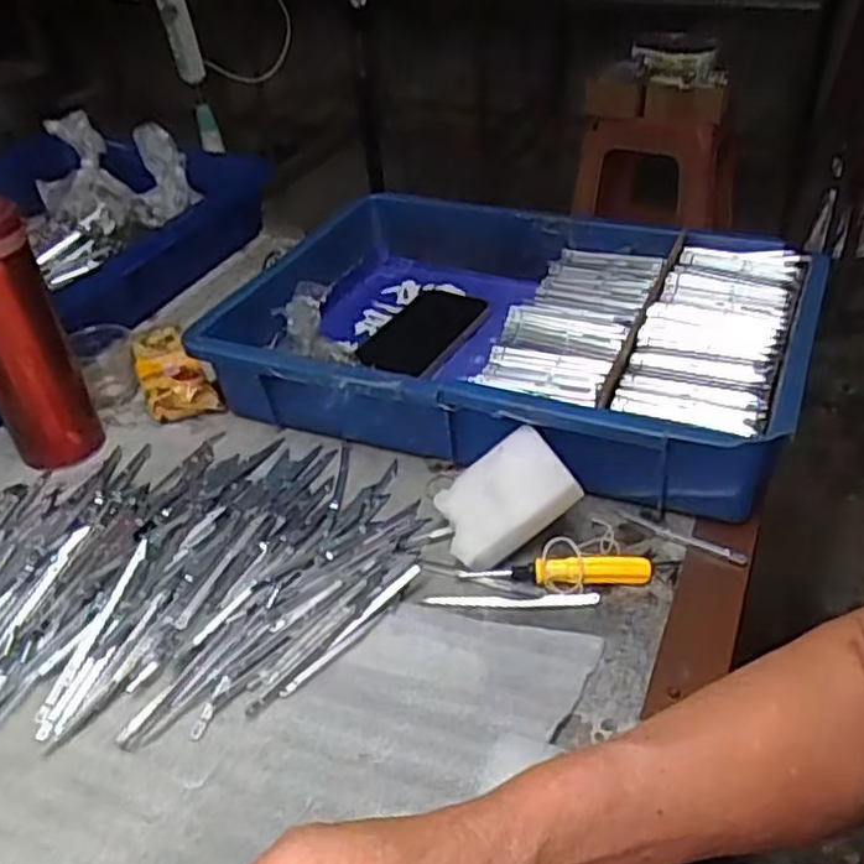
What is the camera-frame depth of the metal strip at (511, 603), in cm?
49.9
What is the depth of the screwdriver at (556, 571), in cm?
50.6
